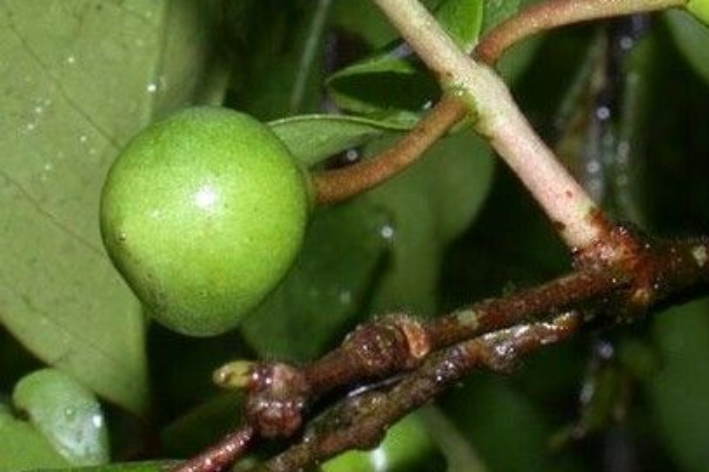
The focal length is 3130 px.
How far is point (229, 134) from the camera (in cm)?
18.9
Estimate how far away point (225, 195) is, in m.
0.187
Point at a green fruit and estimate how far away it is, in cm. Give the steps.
Location: (204, 216)
Endpoints: (180, 331), (227, 110)
Size in the image = √((227 - 180)² + (331 - 110)²) = 226 px
Actual size ≈ 1.4 cm
Depth = focal length · actual size / size in the image = 3130 · 1.4 / 226 = 19.4 cm
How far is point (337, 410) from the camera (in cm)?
19.6
